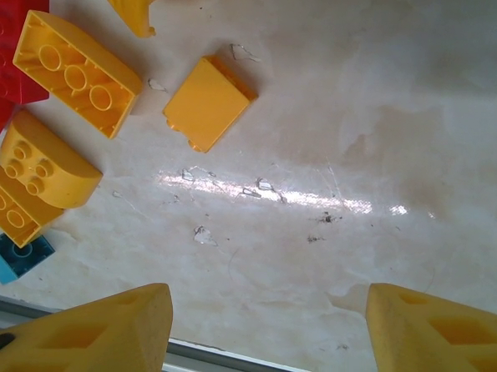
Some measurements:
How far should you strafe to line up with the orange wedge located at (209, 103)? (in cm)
About 2.9cm left, I think.
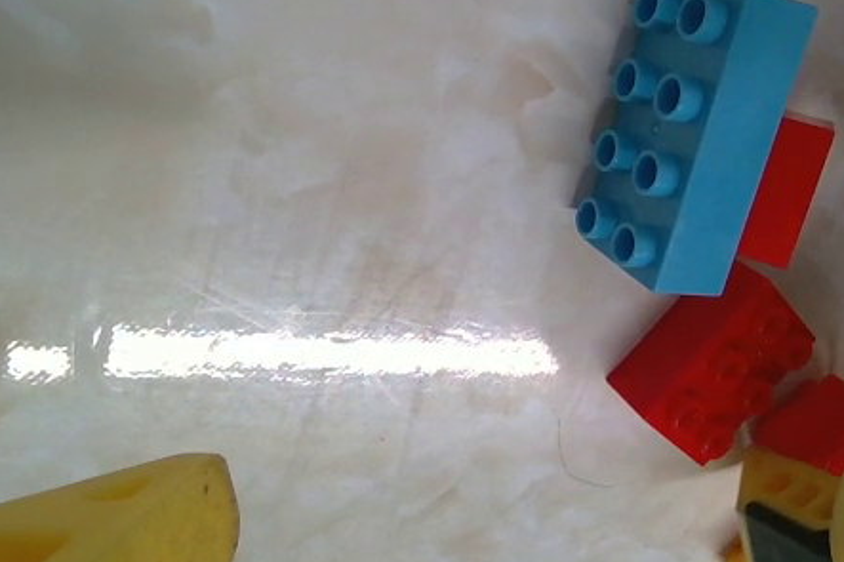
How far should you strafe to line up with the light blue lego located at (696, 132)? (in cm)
About 3.1cm right, I think.
